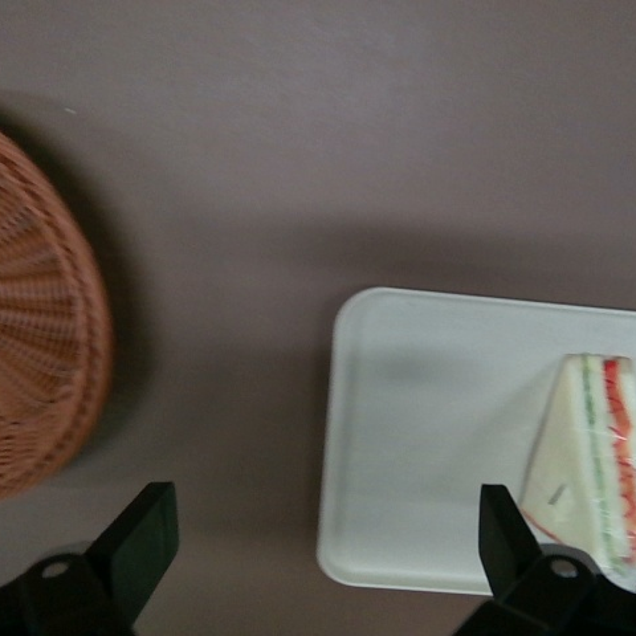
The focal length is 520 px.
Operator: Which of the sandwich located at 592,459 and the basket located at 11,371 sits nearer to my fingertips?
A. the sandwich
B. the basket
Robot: A
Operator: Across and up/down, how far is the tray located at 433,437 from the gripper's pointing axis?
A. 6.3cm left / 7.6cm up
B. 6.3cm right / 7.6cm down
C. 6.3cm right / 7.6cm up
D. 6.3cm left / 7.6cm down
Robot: B
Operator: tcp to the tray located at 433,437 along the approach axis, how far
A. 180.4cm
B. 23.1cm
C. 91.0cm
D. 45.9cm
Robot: B
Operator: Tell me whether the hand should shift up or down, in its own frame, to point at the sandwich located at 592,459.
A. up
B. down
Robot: B
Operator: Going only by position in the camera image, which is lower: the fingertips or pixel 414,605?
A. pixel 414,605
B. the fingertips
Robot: A
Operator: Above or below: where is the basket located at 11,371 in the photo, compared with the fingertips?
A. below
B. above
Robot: B
